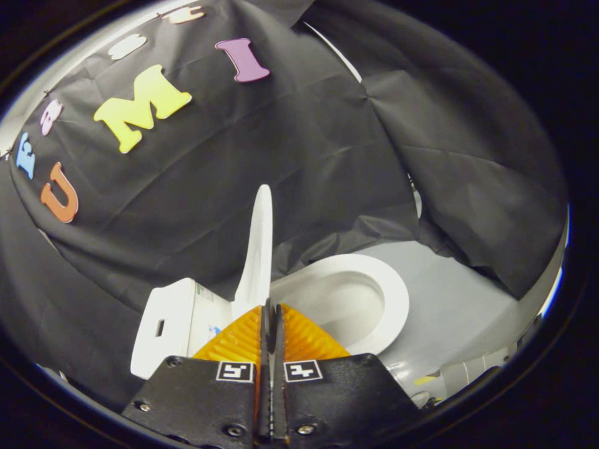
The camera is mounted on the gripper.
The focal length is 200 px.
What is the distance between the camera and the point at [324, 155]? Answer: 947 mm
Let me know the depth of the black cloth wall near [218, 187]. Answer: 853 mm
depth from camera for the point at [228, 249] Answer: 1051 mm
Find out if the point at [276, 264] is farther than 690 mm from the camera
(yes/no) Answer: Yes
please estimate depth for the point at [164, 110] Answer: 543 mm
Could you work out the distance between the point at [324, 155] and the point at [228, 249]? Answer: 764 mm
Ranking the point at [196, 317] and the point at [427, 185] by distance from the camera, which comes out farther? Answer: The point at [427, 185]
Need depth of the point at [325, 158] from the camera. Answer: 957 mm
